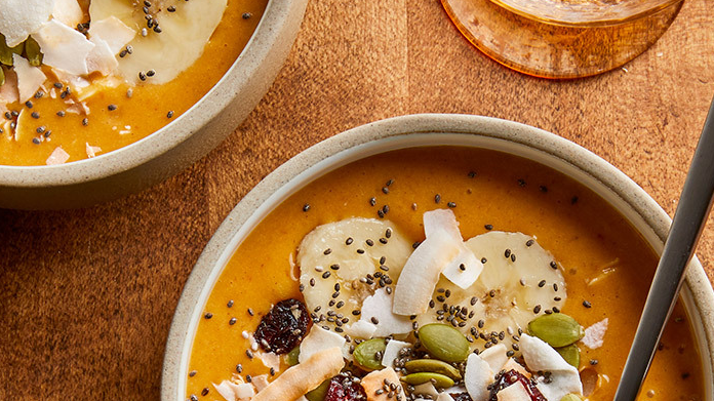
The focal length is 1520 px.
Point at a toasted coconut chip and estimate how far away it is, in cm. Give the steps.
Pixel: (428, 263)
Edge pixels: (403, 314), (451, 210)
Size in pixels = sqrt((451 - 403)**2 + (314 - 210)**2) = 115 px
Actual size ~ 2.9 cm
Distance = focal length * actual size / size in pixels = 1520 * 2.9 / 115 = 38.3 cm
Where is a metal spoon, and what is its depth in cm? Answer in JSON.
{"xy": [674, 271], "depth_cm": 37.1}
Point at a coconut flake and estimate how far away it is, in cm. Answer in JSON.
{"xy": [294, 385], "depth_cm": 38.3}
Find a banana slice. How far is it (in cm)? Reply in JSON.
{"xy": [169, 0], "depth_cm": 39.7}
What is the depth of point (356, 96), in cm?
42.5
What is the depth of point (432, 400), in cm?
38.4
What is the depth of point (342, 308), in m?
0.39
